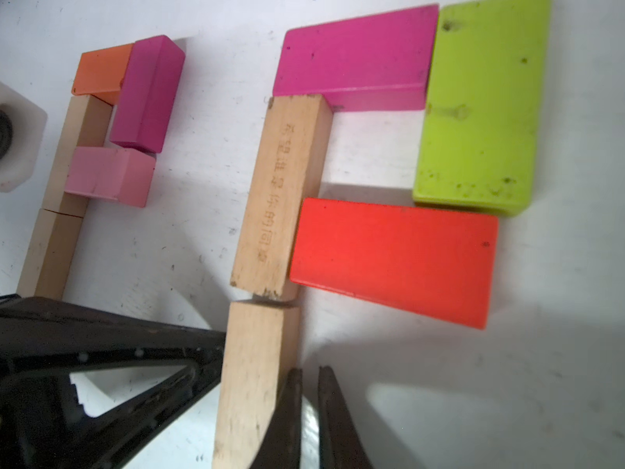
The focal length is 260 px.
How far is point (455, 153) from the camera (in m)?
0.080
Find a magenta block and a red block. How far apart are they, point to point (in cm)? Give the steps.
Magenta block: at (157, 57), depth ≈ 14.7 cm
Red block: at (412, 259), depth ≈ 8.1 cm
Gap across the image ≈ 15.3 cm
Depth gap = 14.7 − 8.1 = 6.6 cm
Straight-line distance = √(gap across the image² + depth gap²) = √(15.3² + 6.6²) = 16.7 cm
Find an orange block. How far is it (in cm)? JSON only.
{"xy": [99, 75], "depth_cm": 17.1}
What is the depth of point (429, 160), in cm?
8.3
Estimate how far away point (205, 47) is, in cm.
15.4
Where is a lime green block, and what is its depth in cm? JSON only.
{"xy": [477, 152], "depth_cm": 7.8}
